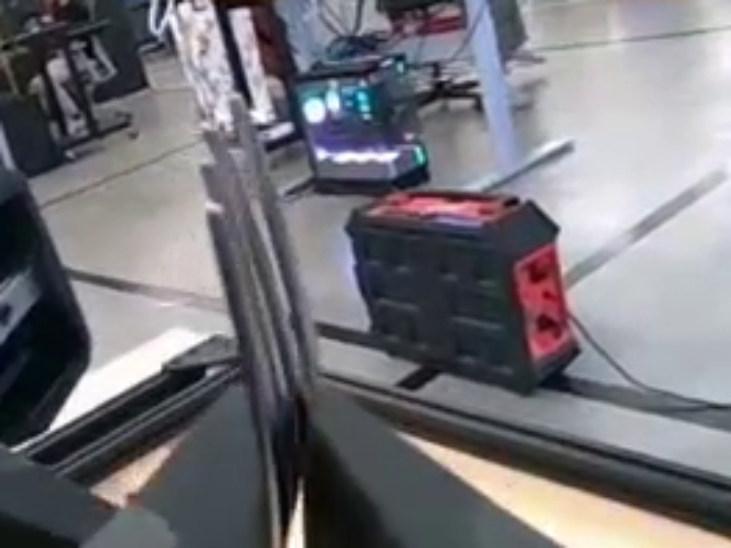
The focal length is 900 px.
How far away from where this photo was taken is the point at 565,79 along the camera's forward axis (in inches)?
177.82

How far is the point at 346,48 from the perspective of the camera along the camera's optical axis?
3.947 metres

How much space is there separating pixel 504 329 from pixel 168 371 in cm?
132.1

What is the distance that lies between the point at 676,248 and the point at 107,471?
84.97 inches

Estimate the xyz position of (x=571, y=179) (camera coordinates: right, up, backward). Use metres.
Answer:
(0.677, 0.323, -3.242)

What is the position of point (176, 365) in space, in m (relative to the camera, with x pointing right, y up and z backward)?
(-0.159, -0.076, -0.740)

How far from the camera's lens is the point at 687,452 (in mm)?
1740

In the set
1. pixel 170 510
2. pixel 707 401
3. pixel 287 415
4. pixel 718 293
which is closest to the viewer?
pixel 170 510

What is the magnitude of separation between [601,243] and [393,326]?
767 millimetres

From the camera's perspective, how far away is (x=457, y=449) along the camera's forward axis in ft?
1.904

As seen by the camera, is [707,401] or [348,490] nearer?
[348,490]

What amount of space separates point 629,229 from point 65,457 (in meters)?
2.295

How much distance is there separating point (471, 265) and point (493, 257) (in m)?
0.068

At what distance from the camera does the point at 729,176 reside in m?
2.937

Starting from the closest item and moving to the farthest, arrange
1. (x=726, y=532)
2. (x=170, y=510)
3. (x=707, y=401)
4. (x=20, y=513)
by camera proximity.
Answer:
(x=170, y=510), (x=20, y=513), (x=726, y=532), (x=707, y=401)

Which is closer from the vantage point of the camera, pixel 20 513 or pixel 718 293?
pixel 20 513

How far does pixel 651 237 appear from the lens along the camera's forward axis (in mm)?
2653

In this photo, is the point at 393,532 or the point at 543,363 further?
the point at 543,363

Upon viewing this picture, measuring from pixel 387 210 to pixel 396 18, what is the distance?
1794 mm

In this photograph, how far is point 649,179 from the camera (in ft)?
10.080

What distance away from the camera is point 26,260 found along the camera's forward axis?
8.20 inches

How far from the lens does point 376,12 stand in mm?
3823

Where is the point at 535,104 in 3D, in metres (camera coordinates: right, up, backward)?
(0.733, 0.763, -4.241)
